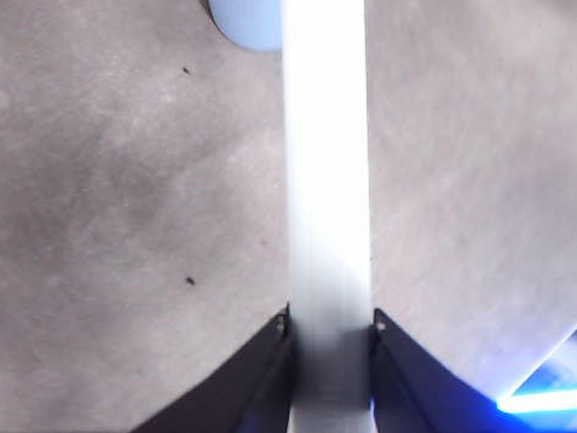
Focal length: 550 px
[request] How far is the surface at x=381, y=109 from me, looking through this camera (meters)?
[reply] 0.329 m
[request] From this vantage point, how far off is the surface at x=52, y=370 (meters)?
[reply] 0.268 m
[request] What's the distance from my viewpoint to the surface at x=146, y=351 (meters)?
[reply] 0.275 m
